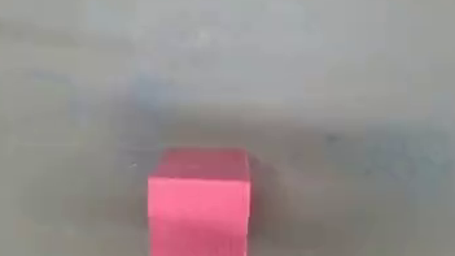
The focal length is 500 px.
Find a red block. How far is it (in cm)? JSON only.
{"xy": [201, 185], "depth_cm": 29.6}
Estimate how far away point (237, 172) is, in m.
0.324
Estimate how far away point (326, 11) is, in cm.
40.2
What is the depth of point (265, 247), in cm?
42.3
